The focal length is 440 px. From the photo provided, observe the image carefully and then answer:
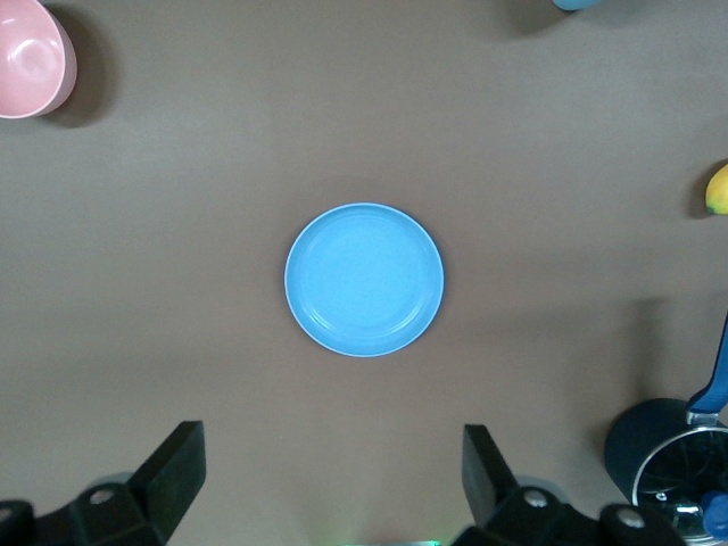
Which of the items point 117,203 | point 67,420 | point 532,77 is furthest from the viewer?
point 67,420

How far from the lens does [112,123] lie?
53.8 cm

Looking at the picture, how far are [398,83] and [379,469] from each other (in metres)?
0.522

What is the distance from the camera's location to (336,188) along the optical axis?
55.1 centimetres

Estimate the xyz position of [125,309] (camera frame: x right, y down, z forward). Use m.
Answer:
(-0.324, 0.047, 0.589)

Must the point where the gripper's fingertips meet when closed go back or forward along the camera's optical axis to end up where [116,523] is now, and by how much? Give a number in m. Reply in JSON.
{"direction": "back", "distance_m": 0.067}

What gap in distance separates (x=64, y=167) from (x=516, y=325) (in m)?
0.618

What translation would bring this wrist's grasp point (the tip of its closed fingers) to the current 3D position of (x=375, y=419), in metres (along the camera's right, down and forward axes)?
(0.024, 0.143, 0.454)

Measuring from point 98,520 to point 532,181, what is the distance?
549 millimetres

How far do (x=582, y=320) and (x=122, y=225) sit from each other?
2.022 ft

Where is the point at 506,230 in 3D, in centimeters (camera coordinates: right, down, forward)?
(17.8, -5.7, 55.9)

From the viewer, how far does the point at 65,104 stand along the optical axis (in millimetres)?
534

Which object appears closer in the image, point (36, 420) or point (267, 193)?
point (267, 193)

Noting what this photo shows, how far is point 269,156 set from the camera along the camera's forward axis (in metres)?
0.544

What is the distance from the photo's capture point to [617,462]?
58.5 centimetres

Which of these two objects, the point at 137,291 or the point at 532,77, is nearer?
the point at 532,77

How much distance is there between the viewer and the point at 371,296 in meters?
0.574

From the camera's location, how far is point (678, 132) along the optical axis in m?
0.531

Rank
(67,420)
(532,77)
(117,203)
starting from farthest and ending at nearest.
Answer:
(67,420)
(117,203)
(532,77)

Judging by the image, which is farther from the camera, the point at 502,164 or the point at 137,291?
the point at 137,291

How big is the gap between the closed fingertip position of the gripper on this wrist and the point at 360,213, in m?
0.408

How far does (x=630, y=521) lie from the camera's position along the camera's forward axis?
94 millimetres

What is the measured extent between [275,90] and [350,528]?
2.041 feet

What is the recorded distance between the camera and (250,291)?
1.906ft

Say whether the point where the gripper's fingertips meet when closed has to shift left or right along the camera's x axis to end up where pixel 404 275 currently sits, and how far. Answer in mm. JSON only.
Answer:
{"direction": "right", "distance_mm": 59}

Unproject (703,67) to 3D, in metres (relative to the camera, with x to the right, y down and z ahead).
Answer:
(0.397, -0.245, 0.516)

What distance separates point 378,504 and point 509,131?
0.549m
